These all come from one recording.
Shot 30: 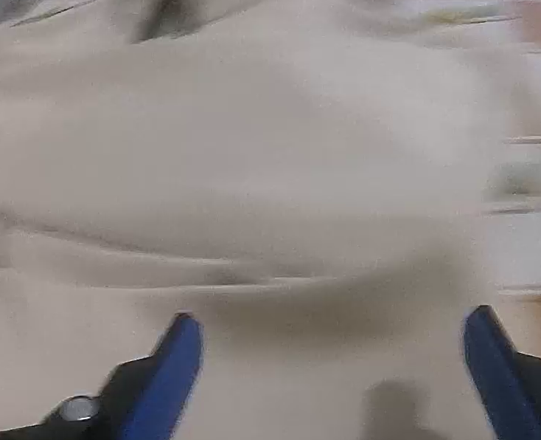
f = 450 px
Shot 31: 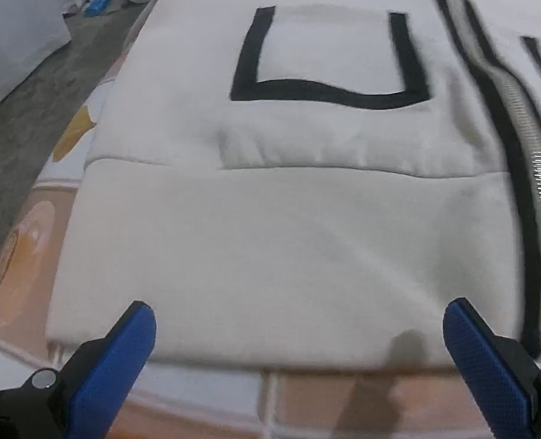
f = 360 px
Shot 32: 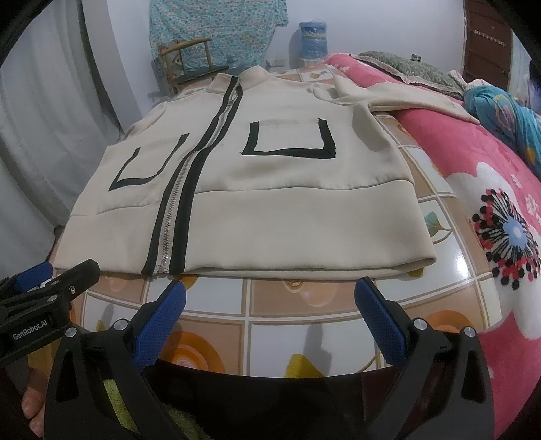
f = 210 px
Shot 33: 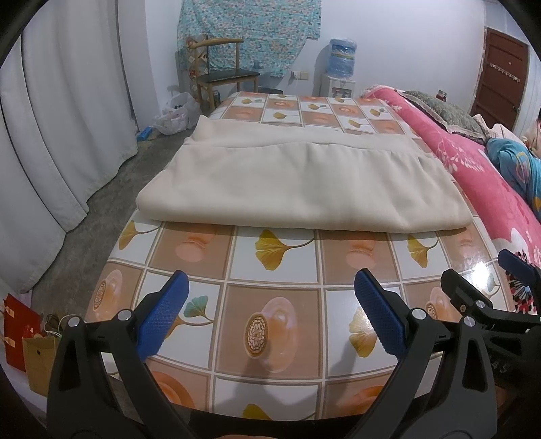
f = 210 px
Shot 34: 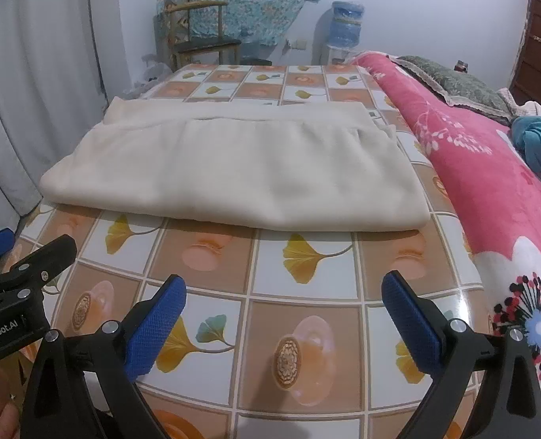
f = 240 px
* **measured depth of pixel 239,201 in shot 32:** 0.214 metres.
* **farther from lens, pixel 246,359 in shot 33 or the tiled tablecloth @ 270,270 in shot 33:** The tiled tablecloth @ 270,270 in shot 33.
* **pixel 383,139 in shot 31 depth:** 0.179 metres.
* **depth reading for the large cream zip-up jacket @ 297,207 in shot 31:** 0.159 metres.
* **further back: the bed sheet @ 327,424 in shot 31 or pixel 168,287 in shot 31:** Pixel 168,287 in shot 31.
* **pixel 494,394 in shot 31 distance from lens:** 0.069 metres.
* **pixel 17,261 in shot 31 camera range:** 0.165 metres.
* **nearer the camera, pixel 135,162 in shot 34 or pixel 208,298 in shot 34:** Pixel 208,298 in shot 34.
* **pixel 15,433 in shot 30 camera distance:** 0.073 metres.
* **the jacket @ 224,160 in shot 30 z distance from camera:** 0.216 metres.
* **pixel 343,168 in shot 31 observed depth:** 0.171 metres.
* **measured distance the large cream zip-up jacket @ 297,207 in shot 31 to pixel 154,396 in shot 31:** 0.103 metres.
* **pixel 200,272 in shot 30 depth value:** 0.194 metres.
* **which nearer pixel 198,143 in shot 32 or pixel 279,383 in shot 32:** Pixel 279,383 in shot 32.
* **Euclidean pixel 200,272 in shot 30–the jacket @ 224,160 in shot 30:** 0.056 metres.
